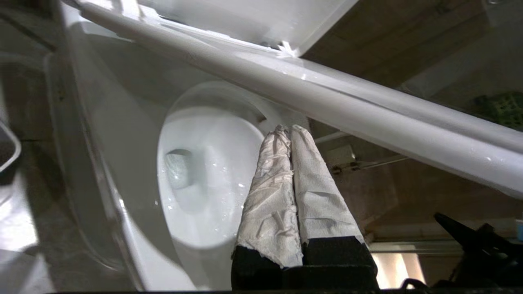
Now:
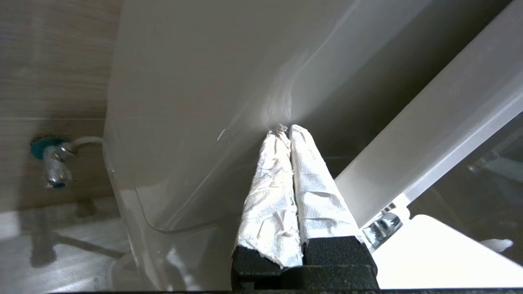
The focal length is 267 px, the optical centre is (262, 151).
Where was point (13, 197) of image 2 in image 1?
out of view
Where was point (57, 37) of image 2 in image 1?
out of view
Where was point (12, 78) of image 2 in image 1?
out of view
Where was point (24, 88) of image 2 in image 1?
out of view
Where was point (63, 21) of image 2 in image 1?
out of view
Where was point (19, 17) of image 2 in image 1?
out of view
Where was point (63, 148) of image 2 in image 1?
out of view
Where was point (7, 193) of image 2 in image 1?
out of view
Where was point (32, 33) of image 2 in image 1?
out of view
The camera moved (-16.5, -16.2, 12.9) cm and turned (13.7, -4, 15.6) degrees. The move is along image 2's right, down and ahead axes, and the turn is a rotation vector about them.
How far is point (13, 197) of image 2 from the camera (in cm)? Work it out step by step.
Match in image 1: out of view, so can't triangulate
Depth ≈ 46.8 cm
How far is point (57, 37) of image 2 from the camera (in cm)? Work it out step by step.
Match in image 1: out of view, so can't triangulate
Depth ≈ 29.3 cm
